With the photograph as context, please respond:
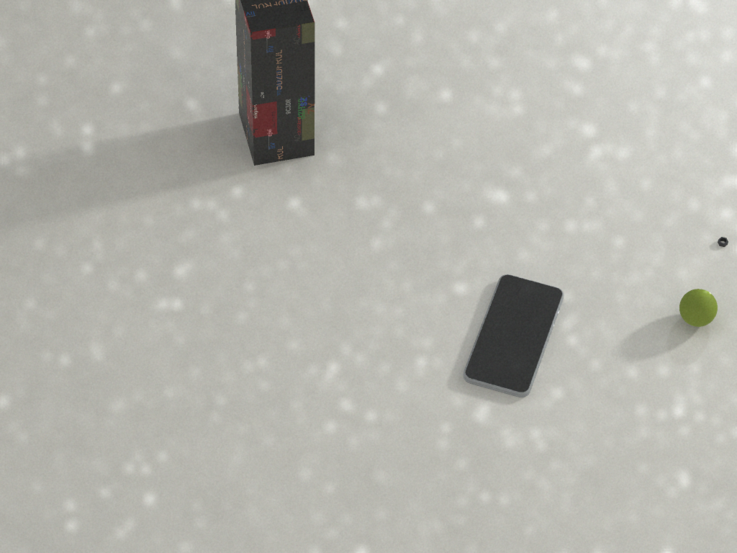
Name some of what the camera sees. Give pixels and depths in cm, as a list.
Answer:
- ball [698, 307]: 234.1 cm
- phone [513, 335]: 234.7 cm

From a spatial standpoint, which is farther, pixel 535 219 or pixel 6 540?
pixel 535 219

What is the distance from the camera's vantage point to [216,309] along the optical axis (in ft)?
7.78

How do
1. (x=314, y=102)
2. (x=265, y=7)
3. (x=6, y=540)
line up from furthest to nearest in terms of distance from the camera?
(x=314, y=102), (x=265, y=7), (x=6, y=540)

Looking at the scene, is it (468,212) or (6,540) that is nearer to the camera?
(6,540)

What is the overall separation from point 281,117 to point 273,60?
3.55 inches

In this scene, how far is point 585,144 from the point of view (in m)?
2.53

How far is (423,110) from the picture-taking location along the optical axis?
8.386ft

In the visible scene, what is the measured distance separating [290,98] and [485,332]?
33.3cm

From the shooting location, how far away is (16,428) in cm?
227.0

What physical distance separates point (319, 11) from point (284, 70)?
0.28 m

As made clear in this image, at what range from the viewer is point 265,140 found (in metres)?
2.47

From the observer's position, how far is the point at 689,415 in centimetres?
229.9

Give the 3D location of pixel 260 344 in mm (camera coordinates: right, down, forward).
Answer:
(-113, 71, 2343)

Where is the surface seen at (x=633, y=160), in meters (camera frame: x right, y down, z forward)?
(0.296, -0.129, 2.515)

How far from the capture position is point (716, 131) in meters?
2.55

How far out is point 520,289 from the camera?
2.39 m

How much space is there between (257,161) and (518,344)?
375 mm
